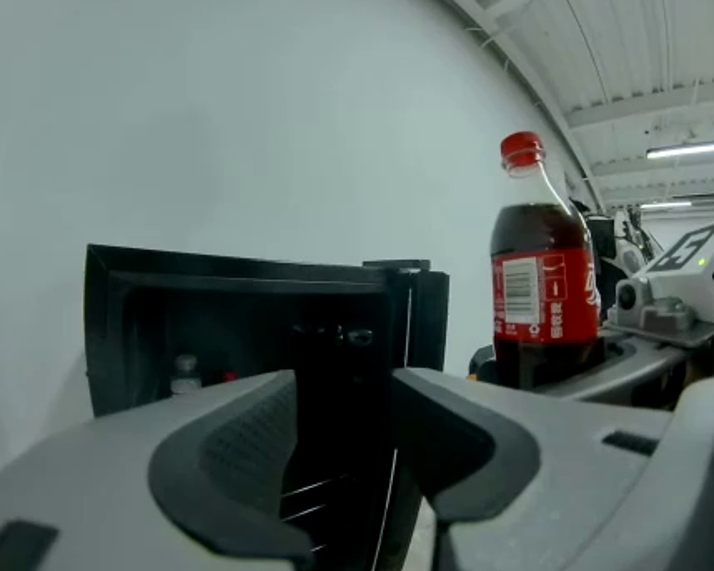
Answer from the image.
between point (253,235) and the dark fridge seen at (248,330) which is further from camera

Point (253,235)

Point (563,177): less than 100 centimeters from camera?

No

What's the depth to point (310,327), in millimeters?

450 millimeters

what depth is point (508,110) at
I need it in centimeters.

142.5 centimeters

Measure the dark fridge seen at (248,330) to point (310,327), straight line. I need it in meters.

0.146 meters

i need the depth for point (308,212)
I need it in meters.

0.665 meters

